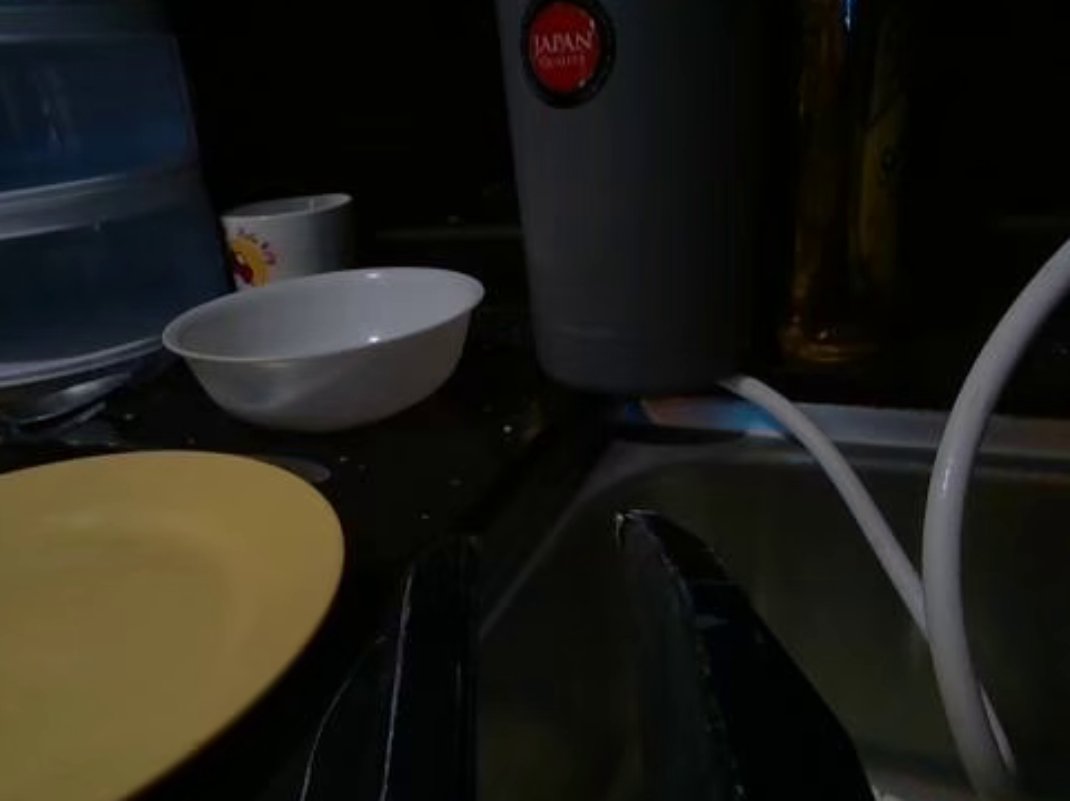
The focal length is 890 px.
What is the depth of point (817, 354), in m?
0.443
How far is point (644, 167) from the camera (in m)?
0.389
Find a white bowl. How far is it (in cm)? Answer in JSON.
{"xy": [328, 379], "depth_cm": 38.5}
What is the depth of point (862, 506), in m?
0.386
